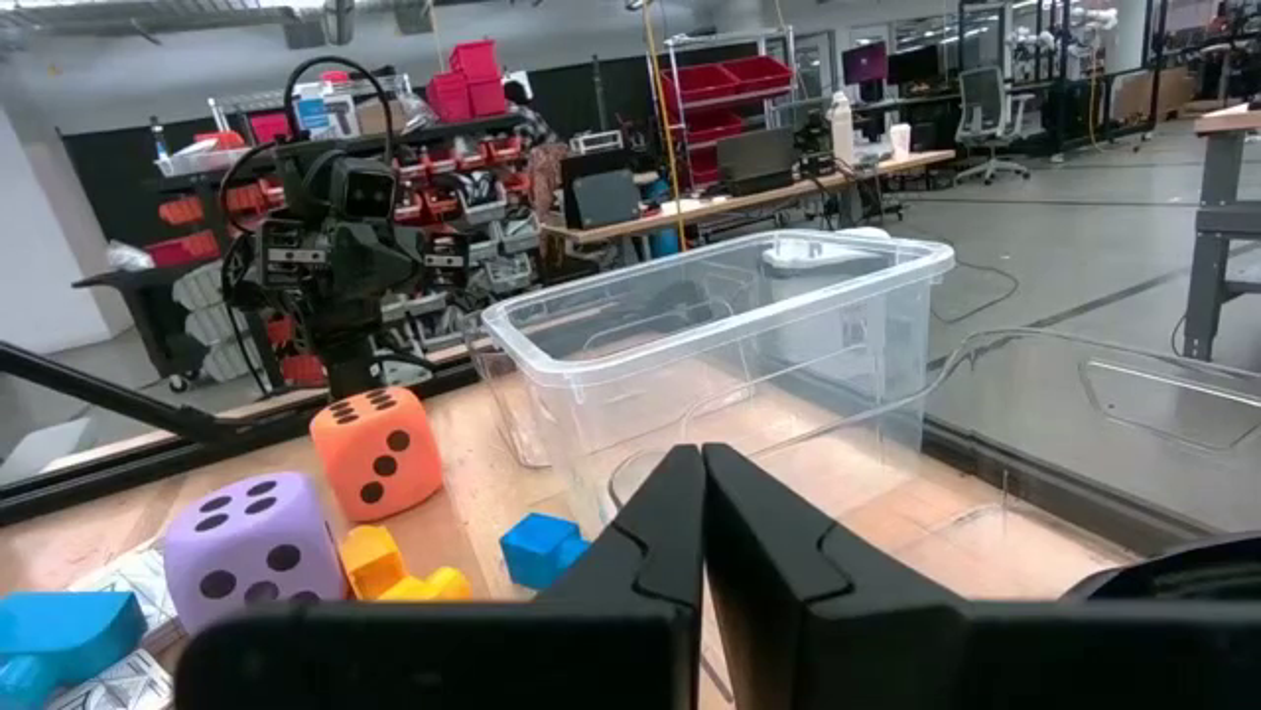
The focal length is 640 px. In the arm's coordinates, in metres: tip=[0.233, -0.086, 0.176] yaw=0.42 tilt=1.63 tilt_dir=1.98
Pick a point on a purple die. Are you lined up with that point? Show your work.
Purple die: pixel (251, 551)
Where the gripper would land if lowered vertically: below the image
Gap right in the image: about -0.245 m
Gap up in the image: about 0.199 m
Image right, in the arm's axes = (cos(yaw), sin(yaw)) = (cos(0.42), sin(0.42)) = (0.913, 0.408)
Image up, in the arm's axes = (-sin(yaw), cos(yaw)) = (-0.408, 0.913)
Move = gap right * image right + gap up * image up = -0.245 * (0.913, 0.408) + 0.199 * (-0.408, 0.913) = (-0.305, 0.082) m
Goal = tip + move = (0.233, -0.086) + (-0.305, 0.082) = (-0.072, -0.004) m
Distance to move = sqrt((-0.305)^2 + 0.082^2) = 0.316 m
Lined up (within 0.02 m)? 0.316 >= 0.02, so no
